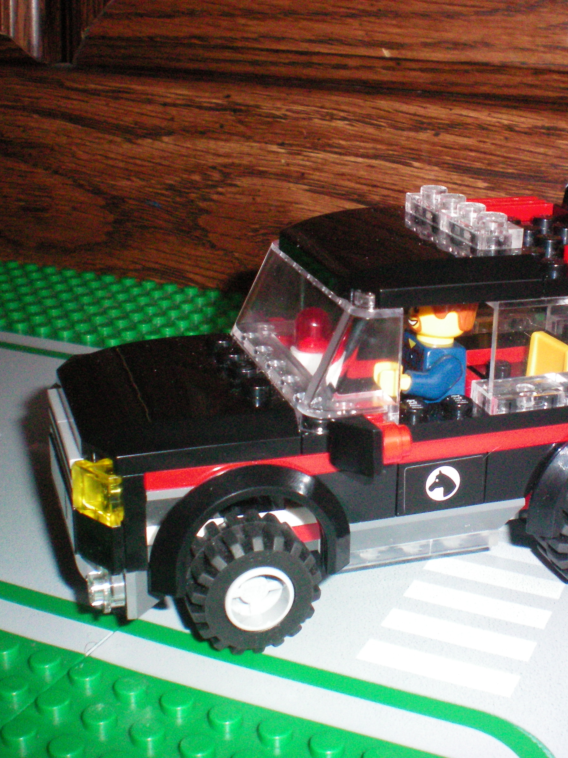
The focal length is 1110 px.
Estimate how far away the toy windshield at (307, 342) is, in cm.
19.0
